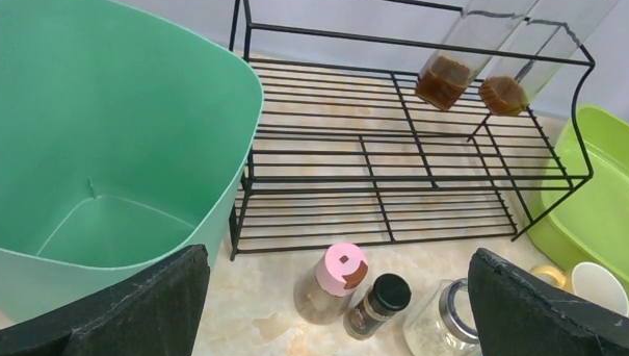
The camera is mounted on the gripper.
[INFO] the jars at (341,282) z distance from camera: 441 mm.
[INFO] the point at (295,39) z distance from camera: 776 mm.
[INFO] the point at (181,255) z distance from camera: 133 mm.
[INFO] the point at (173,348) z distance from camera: 118 mm.
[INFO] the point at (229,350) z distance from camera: 476 mm.
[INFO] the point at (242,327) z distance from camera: 494 mm.
